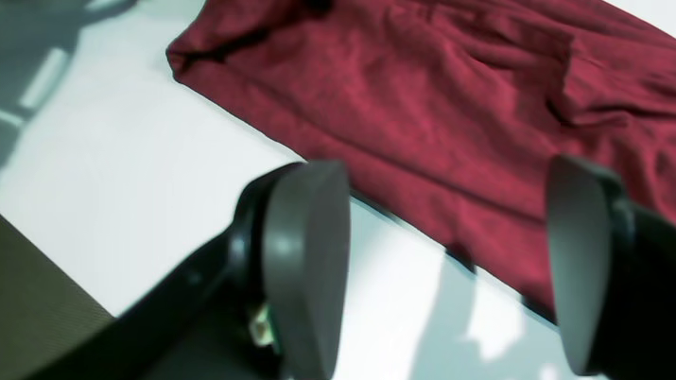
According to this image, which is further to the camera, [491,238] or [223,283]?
[491,238]

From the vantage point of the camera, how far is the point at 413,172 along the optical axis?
1.031 ft

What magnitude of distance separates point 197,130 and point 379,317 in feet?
0.580

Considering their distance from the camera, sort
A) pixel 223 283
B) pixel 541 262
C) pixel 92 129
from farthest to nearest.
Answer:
1. pixel 92 129
2. pixel 541 262
3. pixel 223 283

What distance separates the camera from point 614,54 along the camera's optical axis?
30.5 cm

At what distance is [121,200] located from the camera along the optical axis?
365 mm

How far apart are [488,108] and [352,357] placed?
0.170 metres

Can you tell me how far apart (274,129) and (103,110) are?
0.401ft

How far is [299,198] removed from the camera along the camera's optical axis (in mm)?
91

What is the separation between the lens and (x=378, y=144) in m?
0.325

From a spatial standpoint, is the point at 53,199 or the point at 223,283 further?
the point at 53,199

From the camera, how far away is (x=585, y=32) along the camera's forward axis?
0.314 metres

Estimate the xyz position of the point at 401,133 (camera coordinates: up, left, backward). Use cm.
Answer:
(3.5, -4.1, -32.4)

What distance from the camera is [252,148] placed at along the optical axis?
359 millimetres

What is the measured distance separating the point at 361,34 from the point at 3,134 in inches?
9.93

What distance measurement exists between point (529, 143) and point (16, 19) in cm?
38.3

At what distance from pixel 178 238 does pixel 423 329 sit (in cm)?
16.3

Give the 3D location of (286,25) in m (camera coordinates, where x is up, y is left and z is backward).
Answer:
(0.115, 0.033, -0.386)

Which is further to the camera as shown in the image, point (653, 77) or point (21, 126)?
point (21, 126)

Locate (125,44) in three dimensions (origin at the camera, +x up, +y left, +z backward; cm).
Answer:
(10.2, 14.6, -40.9)

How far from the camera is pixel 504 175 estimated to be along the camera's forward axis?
0.301 meters

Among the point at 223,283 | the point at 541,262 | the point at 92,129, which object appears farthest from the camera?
the point at 92,129

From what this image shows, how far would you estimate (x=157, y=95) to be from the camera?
1.276 ft
